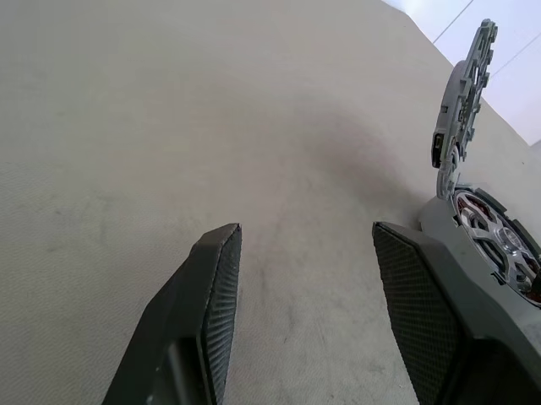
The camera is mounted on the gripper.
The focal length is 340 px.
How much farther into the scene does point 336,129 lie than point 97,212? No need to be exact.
About 99 mm.
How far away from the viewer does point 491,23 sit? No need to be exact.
About 149 mm.
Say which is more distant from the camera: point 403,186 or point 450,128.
Point 403,186.
